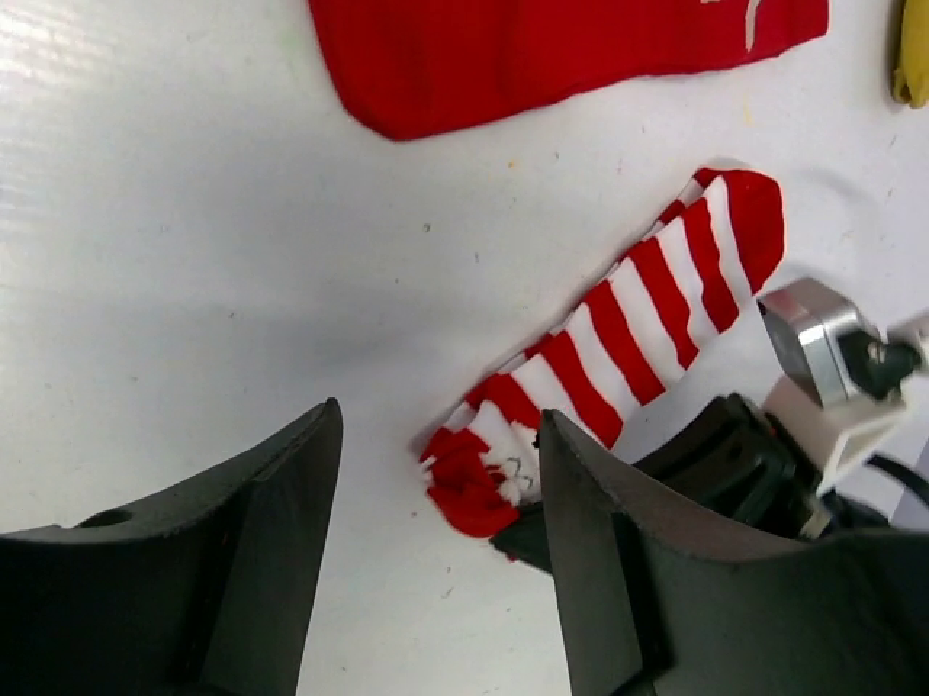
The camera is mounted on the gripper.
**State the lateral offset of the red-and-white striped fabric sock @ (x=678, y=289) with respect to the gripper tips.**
Roughly 110 mm right.

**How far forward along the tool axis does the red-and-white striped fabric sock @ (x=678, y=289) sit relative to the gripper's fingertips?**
Approx. 121 mm.

